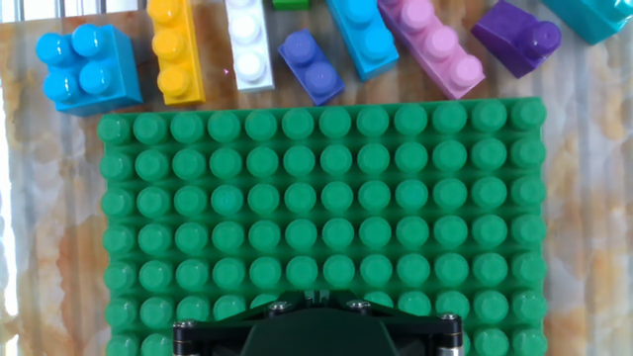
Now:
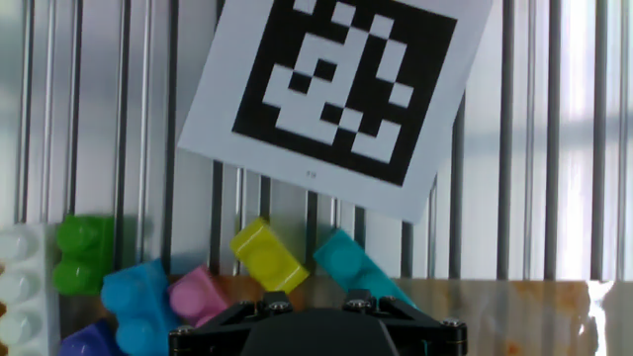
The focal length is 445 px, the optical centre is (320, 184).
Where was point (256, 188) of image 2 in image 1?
out of view
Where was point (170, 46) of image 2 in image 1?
out of view
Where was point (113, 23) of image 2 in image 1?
out of view
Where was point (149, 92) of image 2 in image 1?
out of view
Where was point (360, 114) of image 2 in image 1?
out of view
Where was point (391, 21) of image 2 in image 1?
out of view
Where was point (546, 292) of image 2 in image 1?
out of view
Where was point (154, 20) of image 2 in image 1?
out of view
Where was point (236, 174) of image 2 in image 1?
out of view
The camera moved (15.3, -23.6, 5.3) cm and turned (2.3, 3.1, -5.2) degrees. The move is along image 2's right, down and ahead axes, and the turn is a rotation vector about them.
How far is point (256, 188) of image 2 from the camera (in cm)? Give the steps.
Match in image 1: out of view, so can't triangulate
Estimated depth ≈ 37.5 cm
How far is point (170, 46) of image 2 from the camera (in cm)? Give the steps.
Match in image 1: out of view, so can't triangulate
Estimated depth ≈ 37.7 cm
